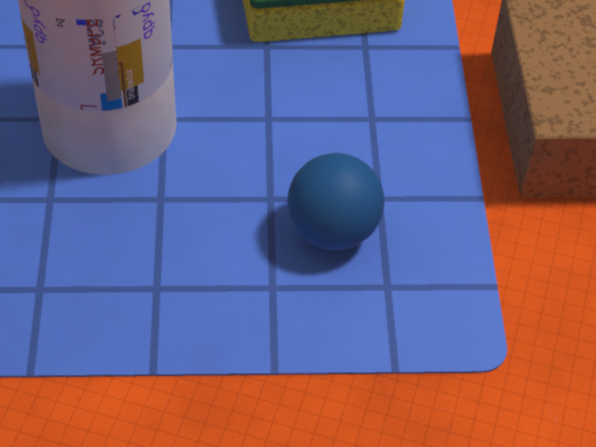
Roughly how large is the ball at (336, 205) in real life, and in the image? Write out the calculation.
Physical span ≈ 3.9 cm
Opposite edges: (336, 153), (336, 249)
Span in the image = 249 - 153 = 96 px
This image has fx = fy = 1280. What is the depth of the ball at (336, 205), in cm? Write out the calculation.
Distance = focal length * physical span / span in the image = 1280 * 3.9 / 96 = 52.0 cm
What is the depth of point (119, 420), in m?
0.48
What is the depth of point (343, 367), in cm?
50.0
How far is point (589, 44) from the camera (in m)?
0.56
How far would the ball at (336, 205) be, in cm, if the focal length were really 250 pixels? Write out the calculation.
Distance = focal length * physical span / span in the image = 250 * 3.9 / 96 = 10.2 cm
